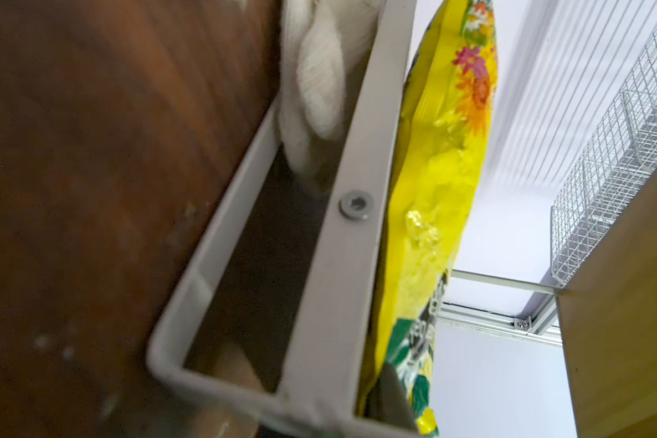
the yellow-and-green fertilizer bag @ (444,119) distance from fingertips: 7.0cm
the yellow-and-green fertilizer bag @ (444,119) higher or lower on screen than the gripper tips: higher
